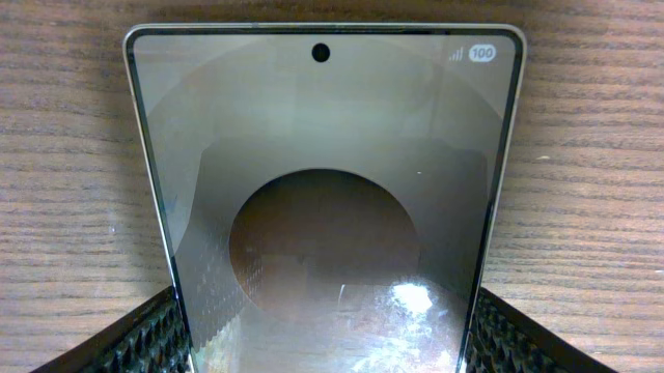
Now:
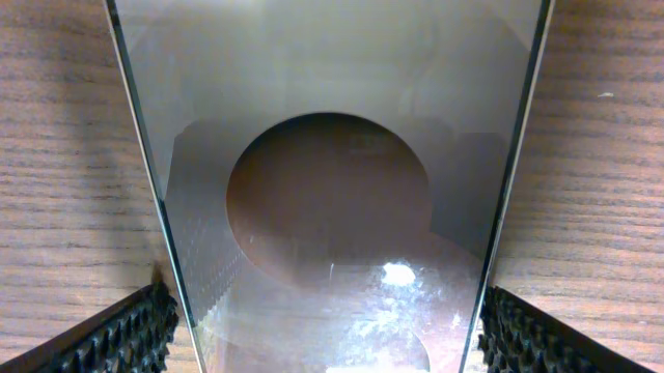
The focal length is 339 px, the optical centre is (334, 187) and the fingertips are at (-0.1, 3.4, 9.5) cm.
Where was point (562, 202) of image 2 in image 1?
[515, 248]
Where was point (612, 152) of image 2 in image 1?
[554, 205]
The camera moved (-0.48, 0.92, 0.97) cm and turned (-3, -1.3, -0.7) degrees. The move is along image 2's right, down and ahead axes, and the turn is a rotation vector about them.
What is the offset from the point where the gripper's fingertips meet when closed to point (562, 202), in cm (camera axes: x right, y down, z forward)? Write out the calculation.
Match in image 1: (515, 248)
Lens distortion: small
With the camera's turn undone = (515, 248) rotated by (3, 1.3, 0.7) degrees = (523, 233)
Parallax in x = 523 − 562 = -39 px
Pixels from centre = 523 − 334 = 189 px
Depth = (focal length × move right − pixels from centre × move ahead) / parallax = (339 × (-0.48) − 189 × 0.97) / (-39) = (-162.72 − 183.33) / (-39) = -346.05 / (-39) = 8.9 cm
Right of the camera = (x − centre x) × depth / focal length = (562 − 334) × 8.9 / 339 = 6.0 cm
Down from the camera = (y − centre y) × depth / focal length = (202 − 187) × 8.9 / 339 = 0.4 cm
From the fingertips = (right, down, depth) − fingertips = (6.0, 0.4, 8.9) − (-0.1, 3.4, 9.5) = (6.1, -3.0, -0.6) cm
Between the fingers? no
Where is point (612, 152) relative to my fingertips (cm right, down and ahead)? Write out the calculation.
Match in image 1: (554, 205)
Lens distortion: small
With the camera's turn undone = (554, 205) rotated by (3, 1.3, 0.7) degrees = (565, 190)
Parallax in x = 565 − 612 = -47 px
Pixels from centre = 565 − 334 = 231 px
Depth = (focal length × move right − pixels from centre × move ahead) / parallax = (339 × (-0.48) − 231 × 0.97) / (-47) = (-162.72 − 224.07) / (-47) = -386.79 / (-47) = 8.2 cm
Right of the camera ≈ 6.9 cm
Down from the camera ≈ -0.9 cm
From the fingertips = (right, down, depth) − fingertips = (6.9, -0.9, 8.2) − (-0.1, 3.4, 9.5) = (7.0, -4.3, -1.3) cm
Between the fingers? no
